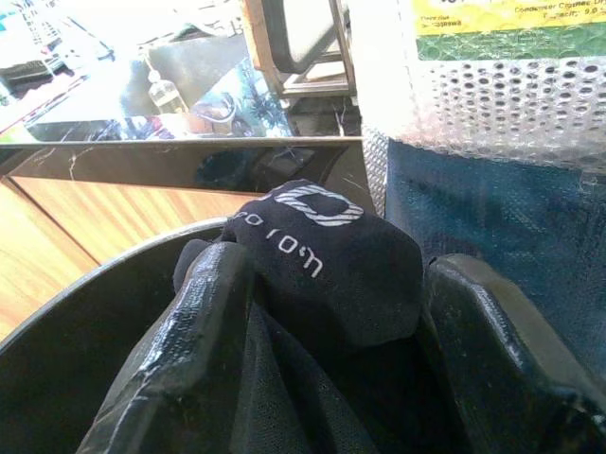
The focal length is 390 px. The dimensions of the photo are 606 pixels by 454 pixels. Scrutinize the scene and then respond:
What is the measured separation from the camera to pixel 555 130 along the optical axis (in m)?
0.20

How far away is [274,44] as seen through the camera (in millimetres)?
390

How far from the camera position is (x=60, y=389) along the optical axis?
9.33 inches

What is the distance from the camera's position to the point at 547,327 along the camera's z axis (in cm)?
6.6

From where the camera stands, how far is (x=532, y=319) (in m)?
0.07

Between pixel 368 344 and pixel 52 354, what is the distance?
0.665ft

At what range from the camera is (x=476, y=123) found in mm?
215

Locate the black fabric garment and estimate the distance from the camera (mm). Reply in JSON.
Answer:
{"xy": [322, 266], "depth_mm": 135}

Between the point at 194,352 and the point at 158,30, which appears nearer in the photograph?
the point at 194,352

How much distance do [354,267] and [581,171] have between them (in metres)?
0.15

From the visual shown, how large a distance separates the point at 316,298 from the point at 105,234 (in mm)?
1097

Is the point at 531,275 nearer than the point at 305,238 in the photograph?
No

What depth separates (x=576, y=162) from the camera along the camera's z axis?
8.00 inches

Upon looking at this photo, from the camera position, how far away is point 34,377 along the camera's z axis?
22.7cm

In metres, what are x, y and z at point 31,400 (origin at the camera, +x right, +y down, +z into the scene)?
(-0.166, 0.105, 0.230)

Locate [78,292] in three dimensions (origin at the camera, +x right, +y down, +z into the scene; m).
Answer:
(-0.132, 0.038, 0.221)

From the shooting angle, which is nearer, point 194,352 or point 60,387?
point 194,352

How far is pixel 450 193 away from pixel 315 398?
213 mm
